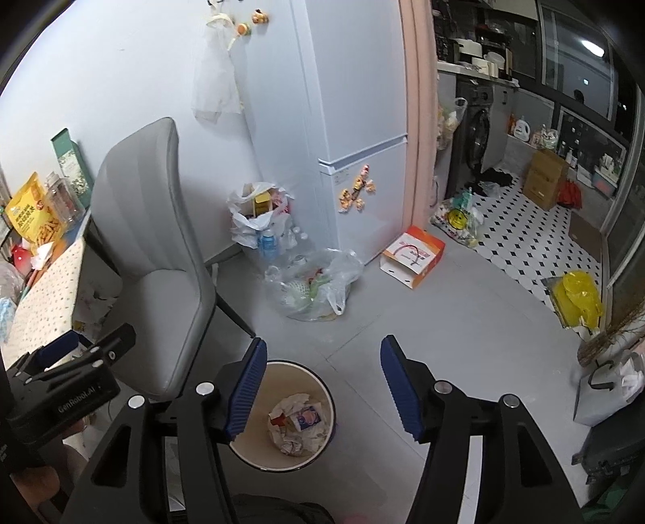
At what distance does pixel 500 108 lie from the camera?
1.211m

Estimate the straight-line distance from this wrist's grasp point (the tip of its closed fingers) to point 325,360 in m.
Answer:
0.852

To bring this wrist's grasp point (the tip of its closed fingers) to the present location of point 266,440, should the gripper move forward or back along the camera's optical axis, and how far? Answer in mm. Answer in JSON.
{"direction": "forward", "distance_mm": 442}

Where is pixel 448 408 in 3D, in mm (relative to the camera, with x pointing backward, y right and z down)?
(-62, 39, 41)

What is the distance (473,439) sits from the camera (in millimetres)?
637

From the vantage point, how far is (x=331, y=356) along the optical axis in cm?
94.2

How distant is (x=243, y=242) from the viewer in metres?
1.051

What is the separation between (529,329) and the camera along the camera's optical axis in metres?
0.838

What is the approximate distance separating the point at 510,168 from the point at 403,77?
6.293 ft

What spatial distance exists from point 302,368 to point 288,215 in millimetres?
711

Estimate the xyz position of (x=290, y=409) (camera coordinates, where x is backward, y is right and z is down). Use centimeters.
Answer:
(-64.2, -9.2, 38.6)

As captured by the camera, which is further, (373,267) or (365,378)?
(373,267)

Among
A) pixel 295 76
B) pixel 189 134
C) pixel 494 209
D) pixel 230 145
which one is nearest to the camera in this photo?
pixel 295 76

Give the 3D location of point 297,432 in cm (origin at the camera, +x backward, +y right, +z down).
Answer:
(-60.1, -7.0, 44.1)

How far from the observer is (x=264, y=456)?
456 mm

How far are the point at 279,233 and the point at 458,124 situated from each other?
1082 mm

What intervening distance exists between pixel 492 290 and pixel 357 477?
40.01 inches

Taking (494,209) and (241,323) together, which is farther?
(494,209)

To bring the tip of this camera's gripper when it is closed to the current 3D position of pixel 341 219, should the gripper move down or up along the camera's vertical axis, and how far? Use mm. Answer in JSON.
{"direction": "up", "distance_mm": 247}

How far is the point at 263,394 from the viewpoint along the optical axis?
590 mm

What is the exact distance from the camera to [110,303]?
0.896 m

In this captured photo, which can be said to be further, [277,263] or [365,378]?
[277,263]

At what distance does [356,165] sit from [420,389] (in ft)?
2.725

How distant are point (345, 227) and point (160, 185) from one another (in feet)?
2.167

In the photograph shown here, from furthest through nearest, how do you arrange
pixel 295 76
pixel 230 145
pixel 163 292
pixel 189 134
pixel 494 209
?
pixel 494 209, pixel 230 145, pixel 189 134, pixel 163 292, pixel 295 76

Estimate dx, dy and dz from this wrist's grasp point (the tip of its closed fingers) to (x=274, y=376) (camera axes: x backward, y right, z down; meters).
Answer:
(-0.418, -0.113, 0.200)

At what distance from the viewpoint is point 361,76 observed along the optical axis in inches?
22.68
